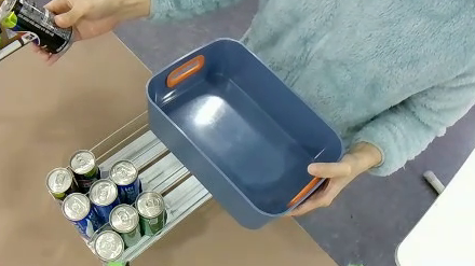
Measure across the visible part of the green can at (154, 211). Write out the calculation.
Physical size ≈ 4.8 cm
Opposite edges: (139, 216), (165, 209)
Size in pixels = √((165 - 139)² + (216 - 209)²) = 27 px
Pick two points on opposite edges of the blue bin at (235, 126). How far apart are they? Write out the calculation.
Physical size ≈ 20.7 cm
Opposite edges: (193, 174), (283, 84)
Size in pixels = √((283 - 193)² + (174 - 84)²) = 127 px
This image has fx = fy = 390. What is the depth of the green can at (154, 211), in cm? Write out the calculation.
Distance = focal length · physical size / size in pixels = 390 · 4.8 / 27 = 69.3 cm
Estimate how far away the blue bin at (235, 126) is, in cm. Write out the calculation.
Distance = focal length · physical size / size in pixels = 390 · 20.7 / 127 = 63.6 cm
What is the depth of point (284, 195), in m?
0.615
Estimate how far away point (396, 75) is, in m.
0.597
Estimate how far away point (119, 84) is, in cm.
93.1
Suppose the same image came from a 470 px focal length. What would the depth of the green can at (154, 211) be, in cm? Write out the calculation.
Distance = focal length · physical size / size in pixels = 470 · 4.8 / 27 = 83.6 cm
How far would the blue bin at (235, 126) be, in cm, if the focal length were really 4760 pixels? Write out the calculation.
Distance = focal length · physical size / size in pixels = 4760 · 20.7 / 127 = 775.8 cm
